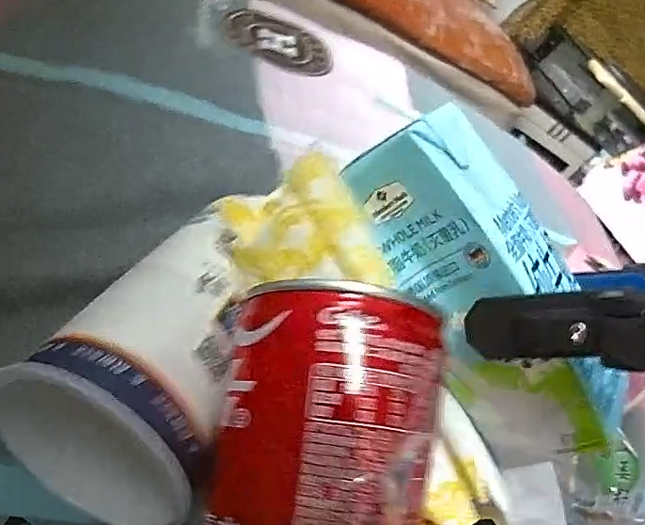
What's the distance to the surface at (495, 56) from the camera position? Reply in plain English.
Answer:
From the viewpoint of this photo, the surface at (495, 56) is 119.5 cm away.
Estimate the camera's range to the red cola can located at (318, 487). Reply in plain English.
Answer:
The camera sees the red cola can located at (318, 487) at a depth of 11.8 cm.
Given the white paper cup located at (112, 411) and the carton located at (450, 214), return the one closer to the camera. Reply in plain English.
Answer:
Looking at the white paper cup located at (112, 411) and the carton located at (450, 214), what sits nearer the lens is the white paper cup.
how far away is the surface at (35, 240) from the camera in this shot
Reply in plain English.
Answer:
From the lens, the surface at (35, 240) is about 19.0 cm away.
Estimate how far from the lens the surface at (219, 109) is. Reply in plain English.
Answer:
The camera sees the surface at (219, 109) at a depth of 30.2 cm.
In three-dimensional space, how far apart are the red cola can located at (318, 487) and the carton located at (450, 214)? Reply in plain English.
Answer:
The red cola can located at (318, 487) and the carton located at (450, 214) are 9.3 cm apart.
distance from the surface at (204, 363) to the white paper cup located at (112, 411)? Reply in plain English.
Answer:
The actual distance between the surface at (204, 363) and the white paper cup located at (112, 411) is close to 2.8 cm.
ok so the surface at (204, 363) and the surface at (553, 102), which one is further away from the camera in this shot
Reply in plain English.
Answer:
Between the surface at (553, 102) and the surface at (204, 363), the one that lies farther from the camera is the surface at (553, 102).
